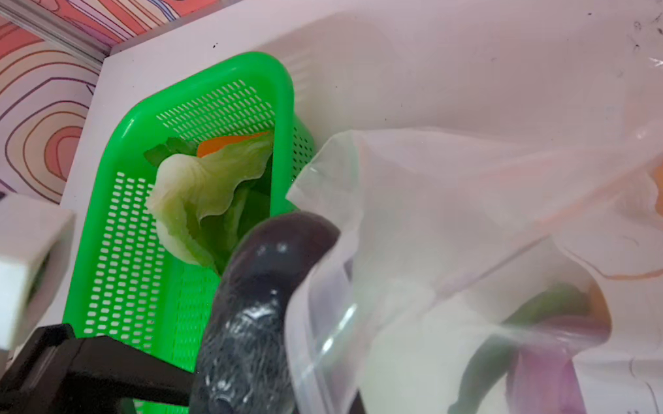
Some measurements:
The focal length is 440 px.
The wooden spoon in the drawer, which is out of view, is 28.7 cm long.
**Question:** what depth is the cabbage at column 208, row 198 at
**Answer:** 37.9 centimetres

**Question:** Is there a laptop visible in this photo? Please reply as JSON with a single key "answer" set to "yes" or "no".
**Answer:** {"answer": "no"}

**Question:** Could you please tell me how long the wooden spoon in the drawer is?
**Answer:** The wooden spoon is 28.7 cm long.

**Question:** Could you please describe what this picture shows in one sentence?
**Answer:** A dark, shiny, rounded item is held near a clear plastic bag with green and purple items in it, beside a green perforated basket containing leafy greens and something orange on a white surface.

